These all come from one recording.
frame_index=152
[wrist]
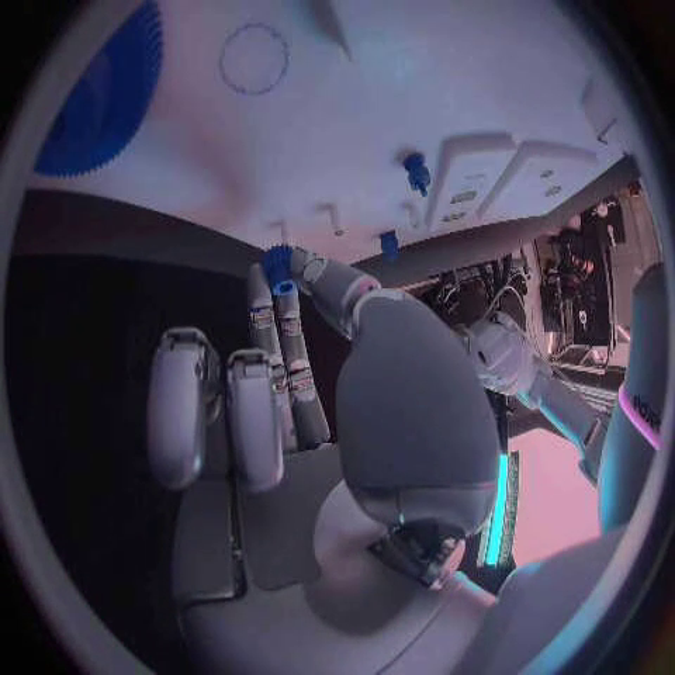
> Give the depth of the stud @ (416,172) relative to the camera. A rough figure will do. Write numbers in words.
Nine centimetres
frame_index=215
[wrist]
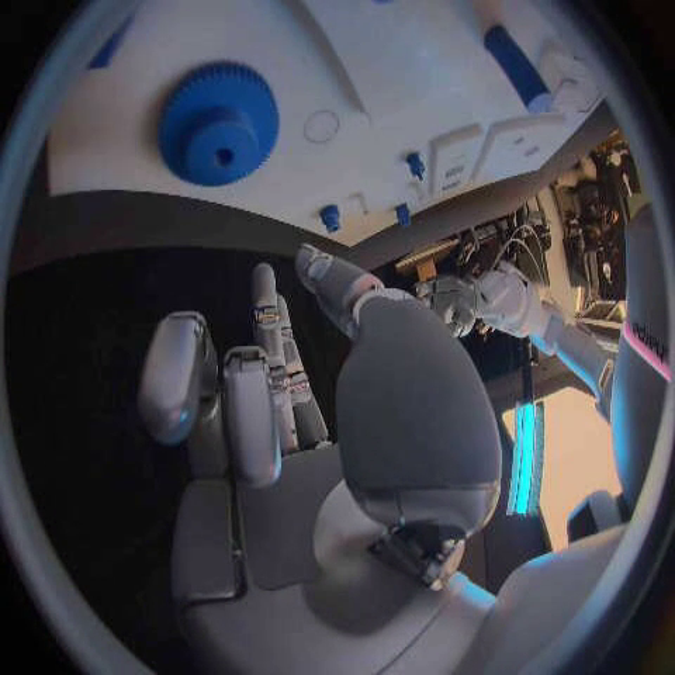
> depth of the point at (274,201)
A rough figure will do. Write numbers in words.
Fifteen centimetres
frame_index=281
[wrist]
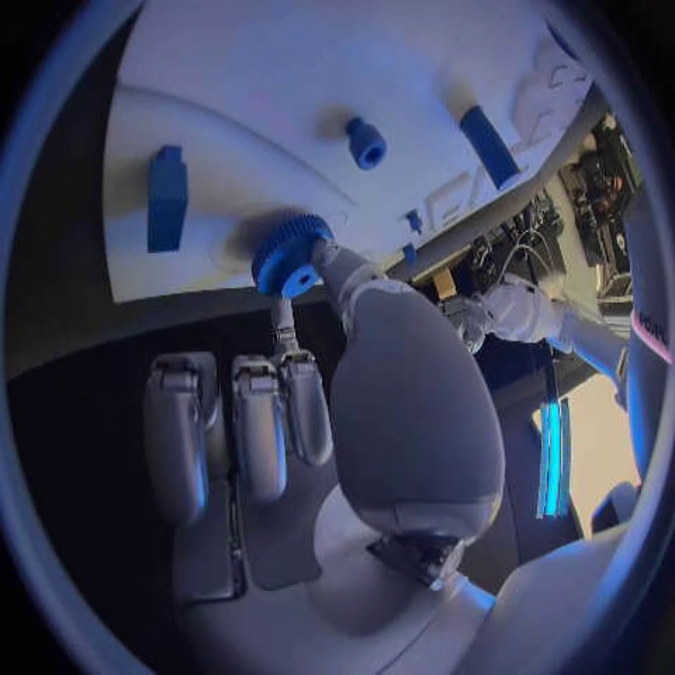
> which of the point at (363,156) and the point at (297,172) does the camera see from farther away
The point at (297,172)
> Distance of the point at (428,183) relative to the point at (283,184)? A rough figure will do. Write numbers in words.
Thirteen centimetres
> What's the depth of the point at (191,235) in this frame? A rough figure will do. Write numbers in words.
Eight centimetres
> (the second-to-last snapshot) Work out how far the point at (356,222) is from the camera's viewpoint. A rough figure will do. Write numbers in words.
Twenty-six centimetres
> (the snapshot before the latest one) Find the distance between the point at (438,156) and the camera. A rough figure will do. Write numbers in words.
Thirteen centimetres
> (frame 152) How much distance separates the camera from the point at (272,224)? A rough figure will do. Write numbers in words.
Fourteen centimetres
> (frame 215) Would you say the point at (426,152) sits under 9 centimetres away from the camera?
No
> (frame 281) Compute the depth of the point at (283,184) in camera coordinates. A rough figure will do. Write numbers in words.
Eight centimetres
